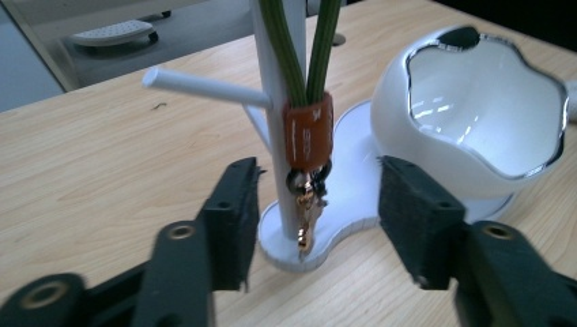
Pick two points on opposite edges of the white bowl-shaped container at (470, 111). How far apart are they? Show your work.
Physical span ≈ 12.3 cm
Edge pixels: (390, 65), (555, 160)
Apparent span = √((555 − 390)² + (160 − 65)²) = 190 px
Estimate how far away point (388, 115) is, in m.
0.209
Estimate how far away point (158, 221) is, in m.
0.249
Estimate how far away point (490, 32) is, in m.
0.462
